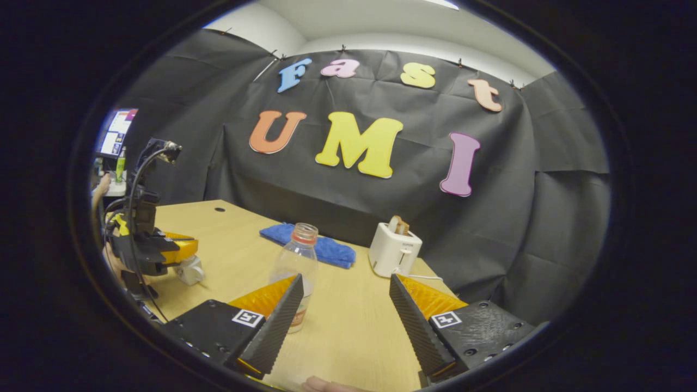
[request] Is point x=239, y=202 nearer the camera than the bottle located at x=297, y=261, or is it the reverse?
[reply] the bottle located at x=297, y=261
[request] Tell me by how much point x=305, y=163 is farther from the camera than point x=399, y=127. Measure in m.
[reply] 0.109 m
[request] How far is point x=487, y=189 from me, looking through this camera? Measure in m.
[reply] 0.591 m
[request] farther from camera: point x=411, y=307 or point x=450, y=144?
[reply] point x=450, y=144
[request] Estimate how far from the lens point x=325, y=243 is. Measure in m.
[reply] 0.646 m
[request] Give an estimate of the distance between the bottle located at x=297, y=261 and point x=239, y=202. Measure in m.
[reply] 0.959 m
